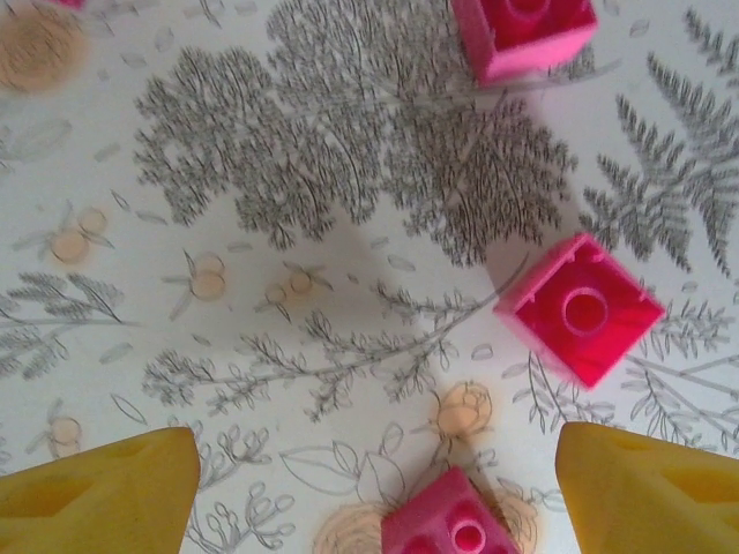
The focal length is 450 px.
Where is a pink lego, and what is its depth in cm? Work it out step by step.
Pixel: (512, 37)
Edges: (463, 42), (587, 42)
Apparent size = 587 - 463 = 124 px
True size ≈ 3.7 cm
Depth = focal length * true size / apparent size = 450 * 3.7 / 124 = 13.4 cm
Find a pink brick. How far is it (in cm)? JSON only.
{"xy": [581, 312], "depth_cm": 12.6}
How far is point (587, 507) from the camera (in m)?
0.083
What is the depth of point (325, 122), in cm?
14.9
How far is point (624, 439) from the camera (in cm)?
8.2
